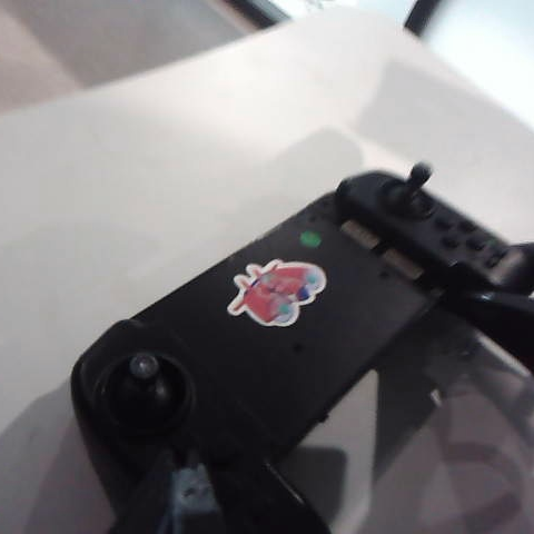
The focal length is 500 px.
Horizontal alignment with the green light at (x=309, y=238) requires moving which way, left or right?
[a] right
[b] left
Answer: a
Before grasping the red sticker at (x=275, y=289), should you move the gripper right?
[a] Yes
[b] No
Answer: a
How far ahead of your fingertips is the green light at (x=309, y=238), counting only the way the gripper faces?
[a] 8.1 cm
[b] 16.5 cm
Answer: b
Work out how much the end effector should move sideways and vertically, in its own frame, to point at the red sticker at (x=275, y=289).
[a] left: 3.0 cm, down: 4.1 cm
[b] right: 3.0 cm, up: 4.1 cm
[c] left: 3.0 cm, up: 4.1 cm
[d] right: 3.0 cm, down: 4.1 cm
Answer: d
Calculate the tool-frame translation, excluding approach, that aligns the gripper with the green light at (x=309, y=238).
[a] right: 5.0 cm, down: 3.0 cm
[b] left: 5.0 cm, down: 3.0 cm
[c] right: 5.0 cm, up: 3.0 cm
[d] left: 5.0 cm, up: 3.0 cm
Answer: a
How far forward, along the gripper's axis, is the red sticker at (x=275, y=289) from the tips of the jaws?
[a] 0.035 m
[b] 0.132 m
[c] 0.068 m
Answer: b
